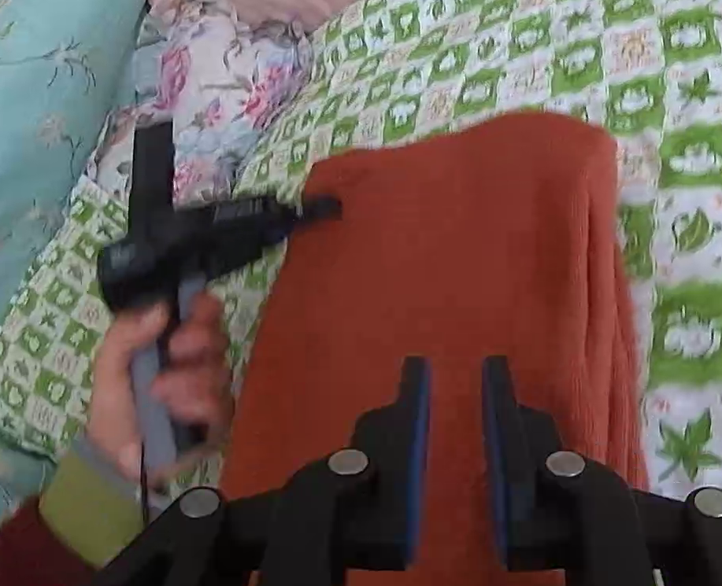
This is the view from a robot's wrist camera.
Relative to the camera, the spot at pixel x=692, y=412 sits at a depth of 14.6 cm.
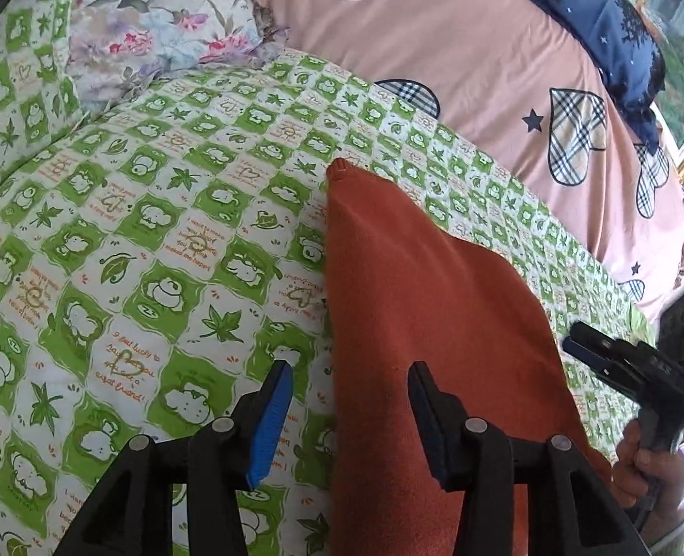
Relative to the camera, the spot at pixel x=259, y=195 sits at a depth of 23.9 cm.
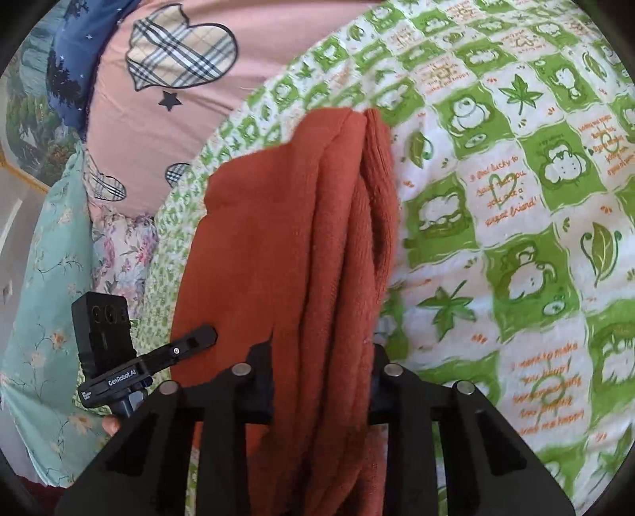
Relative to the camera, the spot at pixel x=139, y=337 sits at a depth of 56.3 cm.
